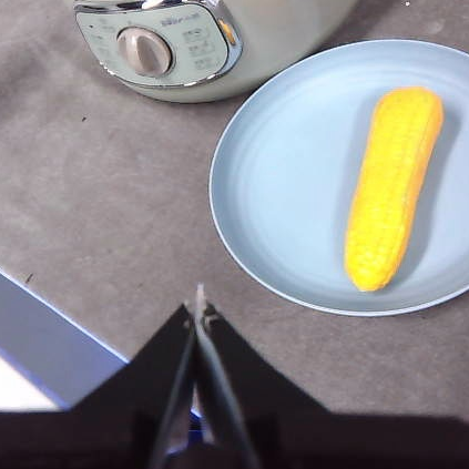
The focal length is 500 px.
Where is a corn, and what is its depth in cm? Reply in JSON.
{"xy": [406, 120], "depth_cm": 30.1}
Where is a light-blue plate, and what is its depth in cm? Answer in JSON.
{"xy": [285, 169], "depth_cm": 35.8}
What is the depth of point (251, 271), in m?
0.31
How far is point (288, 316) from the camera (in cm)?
31.1
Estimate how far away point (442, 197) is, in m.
0.31
